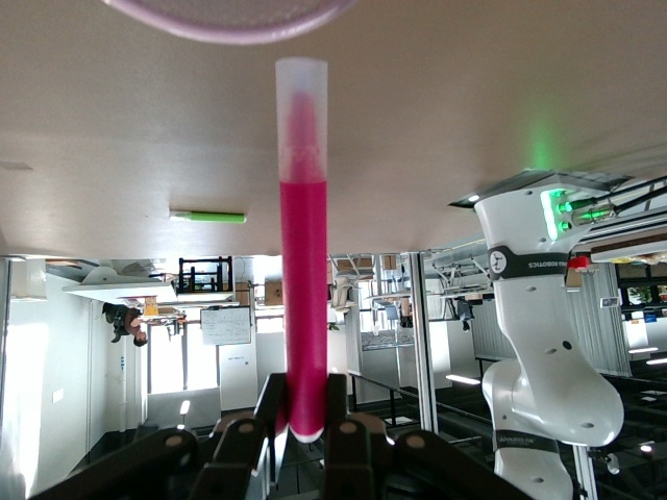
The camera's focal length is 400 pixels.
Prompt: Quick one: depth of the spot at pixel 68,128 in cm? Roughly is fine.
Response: 38

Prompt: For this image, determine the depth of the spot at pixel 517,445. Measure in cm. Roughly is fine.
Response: 62

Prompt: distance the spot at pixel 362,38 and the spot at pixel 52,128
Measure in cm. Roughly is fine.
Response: 30

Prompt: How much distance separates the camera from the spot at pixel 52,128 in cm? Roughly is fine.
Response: 38

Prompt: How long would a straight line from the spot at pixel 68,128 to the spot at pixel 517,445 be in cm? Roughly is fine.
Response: 72

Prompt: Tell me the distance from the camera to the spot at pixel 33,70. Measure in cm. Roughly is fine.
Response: 29

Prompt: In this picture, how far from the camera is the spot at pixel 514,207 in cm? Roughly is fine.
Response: 65

